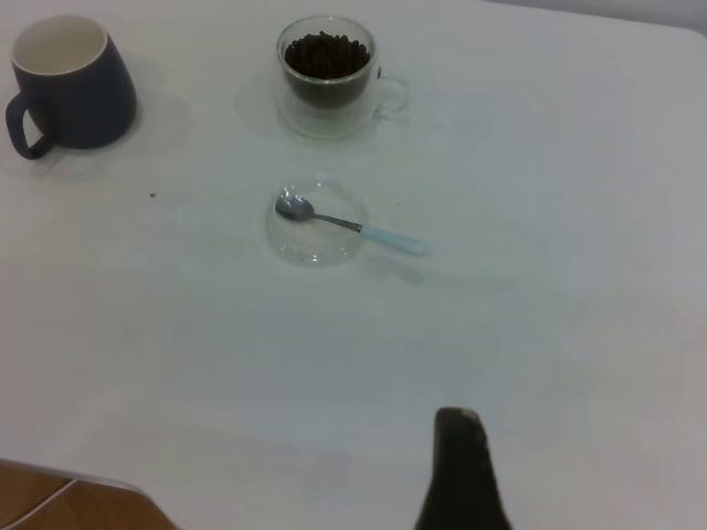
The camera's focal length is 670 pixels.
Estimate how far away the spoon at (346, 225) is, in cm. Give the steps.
Real size ≈ 13.6 cm
Edge pixels: (276, 202), (427, 252)
Size in the image = sqrt((427 - 276)^2 + (252 - 202)^2) = 159 px
Depth = focal length * real size / size in the image = 670 * 13.6 / 159 = 57.3 cm
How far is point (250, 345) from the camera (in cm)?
51.2
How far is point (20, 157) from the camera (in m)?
0.607
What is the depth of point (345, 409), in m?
0.486
